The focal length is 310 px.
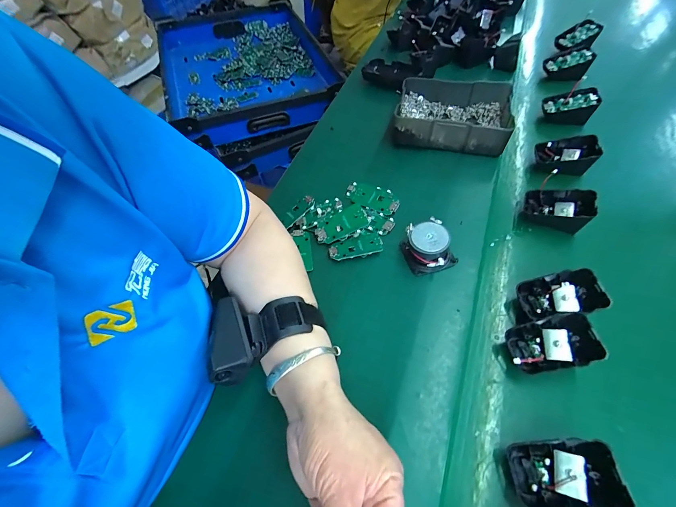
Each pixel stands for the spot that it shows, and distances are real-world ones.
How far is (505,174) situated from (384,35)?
446 millimetres

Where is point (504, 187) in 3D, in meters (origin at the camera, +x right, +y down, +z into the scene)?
(0.224, -0.088, 0.412)

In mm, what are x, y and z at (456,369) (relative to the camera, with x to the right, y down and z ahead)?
(113, 110, 291)

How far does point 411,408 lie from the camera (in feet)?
0.898

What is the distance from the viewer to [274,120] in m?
0.778

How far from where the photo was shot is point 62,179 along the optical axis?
6.39 inches

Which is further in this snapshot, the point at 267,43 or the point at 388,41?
the point at 267,43

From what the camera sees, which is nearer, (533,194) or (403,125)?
(533,194)

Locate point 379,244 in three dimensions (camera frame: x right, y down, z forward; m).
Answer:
(0.050, -0.011, 0.370)

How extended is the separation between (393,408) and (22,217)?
282 mm

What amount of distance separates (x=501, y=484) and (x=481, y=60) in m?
0.658

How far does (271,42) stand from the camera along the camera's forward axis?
1.051 metres

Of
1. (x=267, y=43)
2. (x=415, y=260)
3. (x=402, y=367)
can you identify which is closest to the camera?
(x=402, y=367)

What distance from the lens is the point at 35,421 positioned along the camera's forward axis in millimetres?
157

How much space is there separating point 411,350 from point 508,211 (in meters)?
0.227

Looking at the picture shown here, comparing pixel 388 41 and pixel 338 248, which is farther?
pixel 388 41

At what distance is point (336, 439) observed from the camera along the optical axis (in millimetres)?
196

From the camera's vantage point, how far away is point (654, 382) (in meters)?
0.613

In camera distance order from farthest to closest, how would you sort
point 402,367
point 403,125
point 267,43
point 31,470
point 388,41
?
point 267,43 → point 388,41 → point 403,125 → point 402,367 → point 31,470

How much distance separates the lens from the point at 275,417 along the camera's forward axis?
294 mm

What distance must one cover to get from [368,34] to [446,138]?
0.826m

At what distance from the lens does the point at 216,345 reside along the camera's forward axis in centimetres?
23.6

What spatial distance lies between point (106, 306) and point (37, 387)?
54 mm
